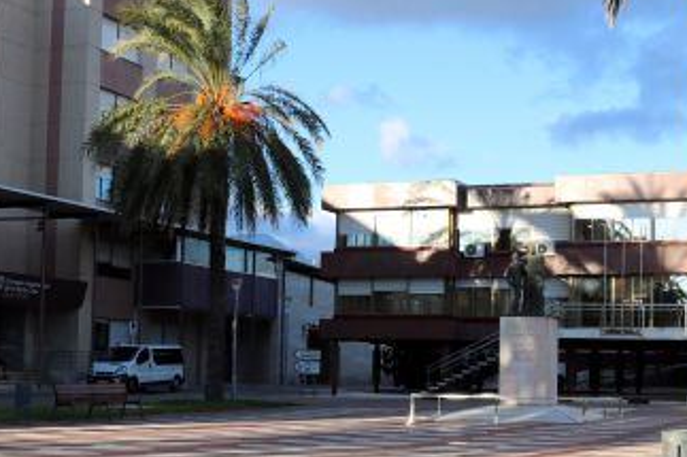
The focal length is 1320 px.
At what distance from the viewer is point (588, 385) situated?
240ft

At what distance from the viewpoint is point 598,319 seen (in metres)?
68.2

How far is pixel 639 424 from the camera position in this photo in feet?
126

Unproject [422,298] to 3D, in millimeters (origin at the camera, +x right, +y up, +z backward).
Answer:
(4091, -3722, -70424)

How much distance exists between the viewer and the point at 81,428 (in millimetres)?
28527

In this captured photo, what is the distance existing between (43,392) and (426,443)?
2437cm

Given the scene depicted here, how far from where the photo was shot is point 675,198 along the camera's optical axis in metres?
68.6

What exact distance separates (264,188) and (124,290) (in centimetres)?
2316

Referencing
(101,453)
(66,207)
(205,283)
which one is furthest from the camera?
(205,283)

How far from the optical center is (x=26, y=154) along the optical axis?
5815 cm

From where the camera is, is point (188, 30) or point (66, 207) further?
point (66, 207)

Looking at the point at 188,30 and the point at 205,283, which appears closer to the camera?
the point at 188,30

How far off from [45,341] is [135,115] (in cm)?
1812

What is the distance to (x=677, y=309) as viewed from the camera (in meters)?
67.0

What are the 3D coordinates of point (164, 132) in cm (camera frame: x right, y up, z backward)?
(-553, 297, -4077)

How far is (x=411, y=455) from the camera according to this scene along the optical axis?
23.5 meters

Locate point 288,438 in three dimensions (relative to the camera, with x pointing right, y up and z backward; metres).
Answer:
(-1.15, -4.40, -27.47)

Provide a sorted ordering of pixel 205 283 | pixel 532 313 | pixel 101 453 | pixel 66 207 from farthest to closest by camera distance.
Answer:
pixel 205 283
pixel 66 207
pixel 532 313
pixel 101 453

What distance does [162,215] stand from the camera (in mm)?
42047

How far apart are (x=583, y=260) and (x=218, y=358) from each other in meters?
31.4

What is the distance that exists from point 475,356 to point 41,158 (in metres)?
23.2

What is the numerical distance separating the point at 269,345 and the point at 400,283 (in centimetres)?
955

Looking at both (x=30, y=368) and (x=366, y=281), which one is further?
(x=366, y=281)
